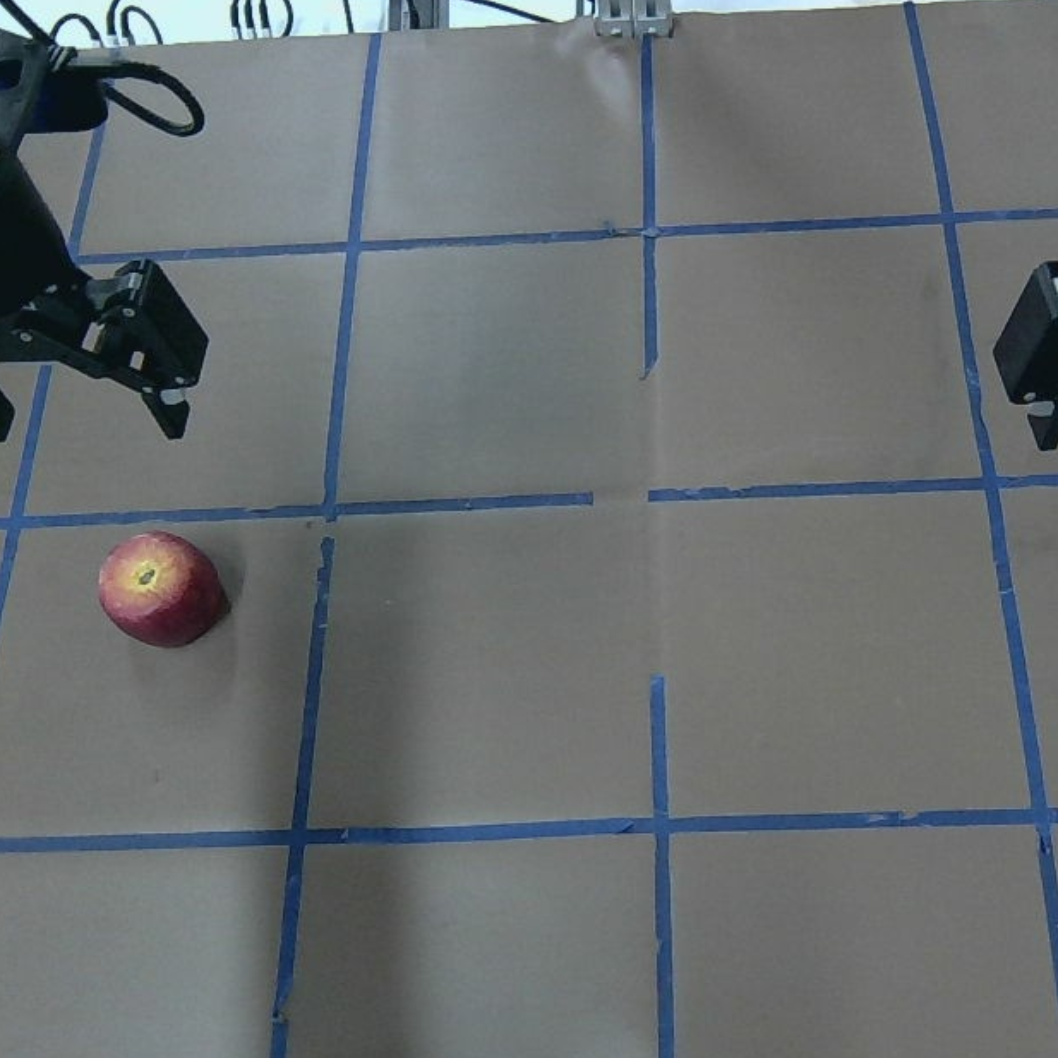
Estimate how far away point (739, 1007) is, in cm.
73.7
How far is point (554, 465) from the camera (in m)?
0.900
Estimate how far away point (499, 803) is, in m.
0.796
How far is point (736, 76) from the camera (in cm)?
104.5
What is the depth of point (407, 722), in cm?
82.7
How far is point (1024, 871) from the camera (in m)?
0.765
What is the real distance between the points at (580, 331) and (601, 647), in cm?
26.2
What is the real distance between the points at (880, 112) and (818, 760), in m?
0.561
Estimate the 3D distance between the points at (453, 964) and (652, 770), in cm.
17.5
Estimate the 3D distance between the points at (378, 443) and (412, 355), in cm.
7.9
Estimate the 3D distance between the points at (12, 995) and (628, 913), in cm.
39.8
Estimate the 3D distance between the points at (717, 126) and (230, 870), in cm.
70.5
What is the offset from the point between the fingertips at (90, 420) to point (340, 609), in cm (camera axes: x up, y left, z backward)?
-11.6, -6.9, -24.8
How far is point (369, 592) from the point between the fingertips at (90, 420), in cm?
28.7
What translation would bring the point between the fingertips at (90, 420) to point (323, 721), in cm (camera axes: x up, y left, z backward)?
-19.1, -6.4, -21.6
